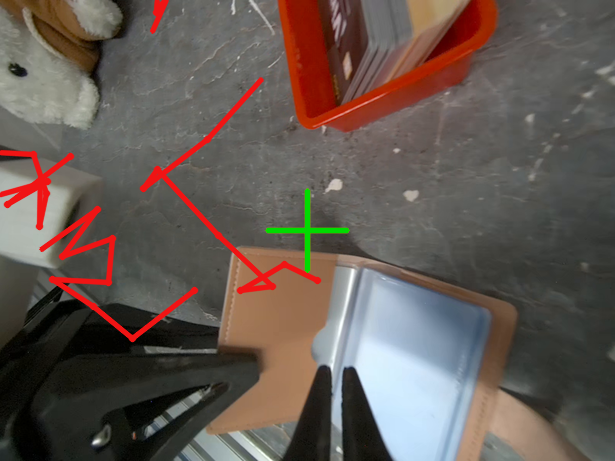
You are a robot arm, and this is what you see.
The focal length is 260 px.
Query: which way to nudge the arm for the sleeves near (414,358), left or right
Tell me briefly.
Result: The sleeves near (414,358) is positioned to the gripper's right.
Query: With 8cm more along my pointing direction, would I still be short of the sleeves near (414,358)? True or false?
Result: false
